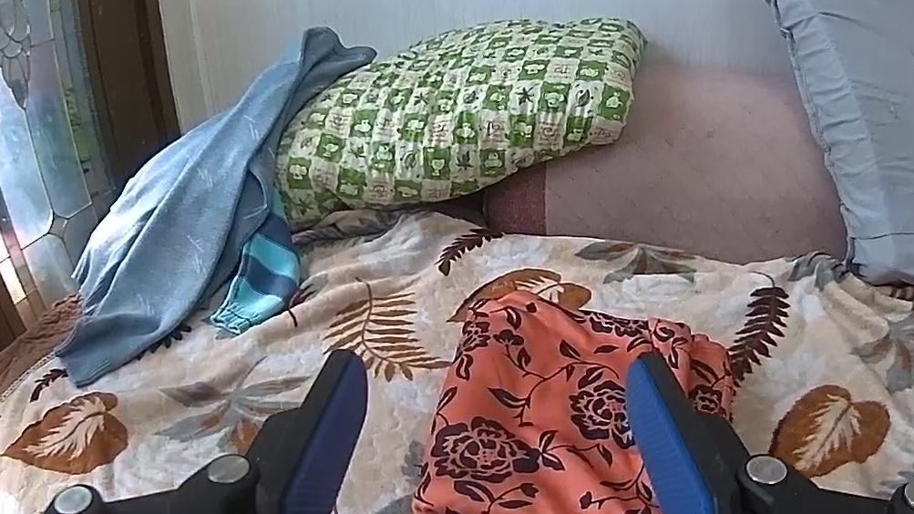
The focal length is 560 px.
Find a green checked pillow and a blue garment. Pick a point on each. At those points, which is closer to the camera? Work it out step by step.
Green checked pillow: pixel (447, 117), depth ~ 73.3 cm
Blue garment: pixel (169, 244), depth ~ 65.1 cm
Compare the depths: 65.1 < 73.3
Closer: blue garment
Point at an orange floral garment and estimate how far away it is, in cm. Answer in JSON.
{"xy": [534, 462], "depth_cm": 37.9}
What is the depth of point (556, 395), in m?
0.456
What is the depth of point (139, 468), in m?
0.393
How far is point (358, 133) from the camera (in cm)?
74.7
